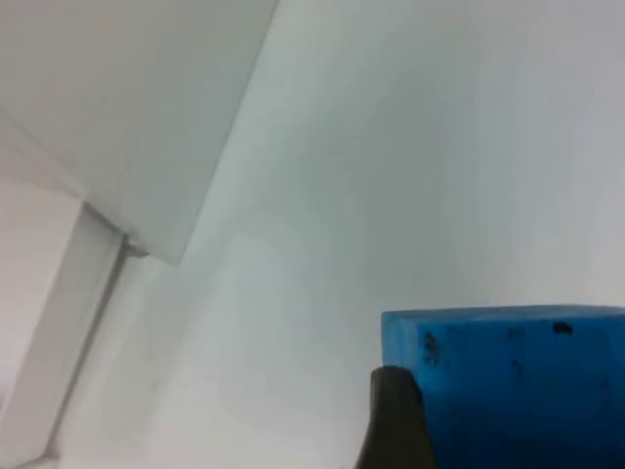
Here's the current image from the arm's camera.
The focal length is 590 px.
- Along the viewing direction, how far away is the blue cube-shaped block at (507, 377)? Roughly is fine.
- roughly 10cm
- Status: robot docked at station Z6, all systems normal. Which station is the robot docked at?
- Station Z6
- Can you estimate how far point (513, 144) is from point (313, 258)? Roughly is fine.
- roughly 14cm
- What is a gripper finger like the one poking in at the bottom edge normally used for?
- It is used to grasp and hold objects so they can be picked up and moved.
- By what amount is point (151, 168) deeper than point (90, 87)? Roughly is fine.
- roughly 7cm
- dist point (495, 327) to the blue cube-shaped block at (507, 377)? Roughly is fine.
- roughly 1cm
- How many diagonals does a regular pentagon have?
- Five diagonals
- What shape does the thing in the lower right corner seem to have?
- Boxy, with flat sides
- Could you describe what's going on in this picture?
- A blue, boxy object with a few dark marks sits in the lower right corner, next to a dark gripper finger. Behind it is a plain pale surface, and some white, flat-sided structures fill the left side. The view is close up and a little blurry.
